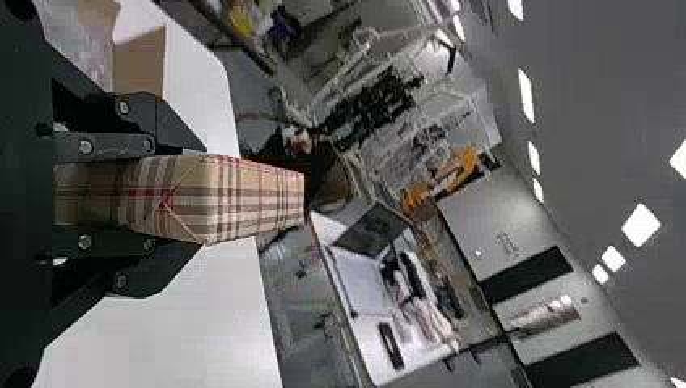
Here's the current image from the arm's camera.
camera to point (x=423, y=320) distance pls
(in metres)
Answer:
~1.553 metres.
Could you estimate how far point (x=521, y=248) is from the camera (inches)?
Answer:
~346.0 inches.
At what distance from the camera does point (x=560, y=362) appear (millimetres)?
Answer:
~7916 millimetres.
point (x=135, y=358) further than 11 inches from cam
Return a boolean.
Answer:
True
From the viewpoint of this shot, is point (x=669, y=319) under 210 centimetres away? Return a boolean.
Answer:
False
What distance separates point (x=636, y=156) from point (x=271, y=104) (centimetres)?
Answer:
~363.7 centimetres.
